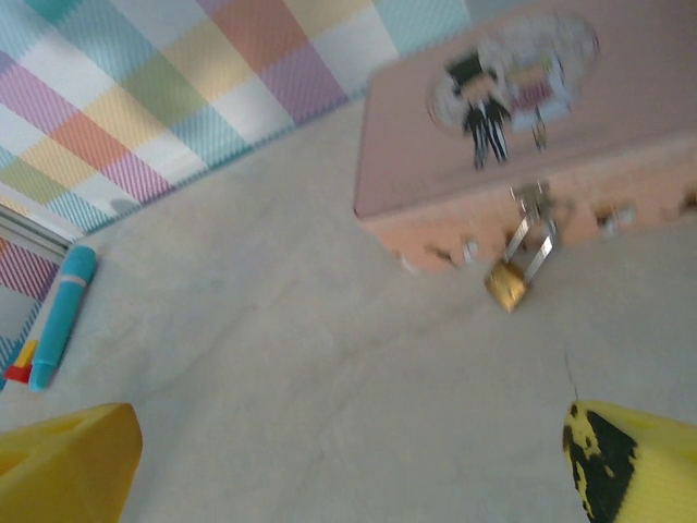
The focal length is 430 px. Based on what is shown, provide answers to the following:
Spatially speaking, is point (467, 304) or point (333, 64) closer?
point (467, 304)

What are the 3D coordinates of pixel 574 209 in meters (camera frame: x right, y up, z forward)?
(0.148, 0.034, 0.273)

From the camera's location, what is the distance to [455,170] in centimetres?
28.7

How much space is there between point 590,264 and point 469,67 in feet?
0.566

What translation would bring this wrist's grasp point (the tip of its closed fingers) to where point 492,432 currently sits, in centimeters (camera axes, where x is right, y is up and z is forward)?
(9.5, -7.4, 18.2)

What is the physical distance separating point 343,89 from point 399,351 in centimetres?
38.8

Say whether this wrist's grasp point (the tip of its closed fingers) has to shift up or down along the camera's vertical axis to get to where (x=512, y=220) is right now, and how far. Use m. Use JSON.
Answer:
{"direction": "up", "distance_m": 0.064}

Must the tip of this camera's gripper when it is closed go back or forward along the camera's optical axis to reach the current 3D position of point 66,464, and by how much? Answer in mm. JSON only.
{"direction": "back", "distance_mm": 21}

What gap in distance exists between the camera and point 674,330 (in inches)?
9.83

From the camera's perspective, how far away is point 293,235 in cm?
48.3

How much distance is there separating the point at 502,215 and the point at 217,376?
0.315 m

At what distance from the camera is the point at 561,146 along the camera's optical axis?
0.828 feet

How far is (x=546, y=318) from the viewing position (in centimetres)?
29.2

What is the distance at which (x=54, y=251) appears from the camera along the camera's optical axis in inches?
34.29

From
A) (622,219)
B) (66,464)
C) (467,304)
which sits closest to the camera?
(66,464)

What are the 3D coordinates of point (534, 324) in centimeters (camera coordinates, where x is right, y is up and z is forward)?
(13.2, -4.2, 29.4)

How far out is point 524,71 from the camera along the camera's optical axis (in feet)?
0.974

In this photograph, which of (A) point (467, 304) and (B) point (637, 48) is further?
(A) point (467, 304)

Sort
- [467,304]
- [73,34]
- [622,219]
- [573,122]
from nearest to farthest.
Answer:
[573,122]
[622,219]
[467,304]
[73,34]

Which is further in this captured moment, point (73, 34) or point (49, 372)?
point (49, 372)

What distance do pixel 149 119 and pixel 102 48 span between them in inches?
4.29

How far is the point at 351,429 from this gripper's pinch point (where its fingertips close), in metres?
0.253

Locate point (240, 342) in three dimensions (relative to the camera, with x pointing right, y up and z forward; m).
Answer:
(-0.107, -0.082, 0.442)

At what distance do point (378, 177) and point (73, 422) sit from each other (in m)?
0.273

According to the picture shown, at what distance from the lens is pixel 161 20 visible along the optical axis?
20.10 inches

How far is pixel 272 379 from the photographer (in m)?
0.394

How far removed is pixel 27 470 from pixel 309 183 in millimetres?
468
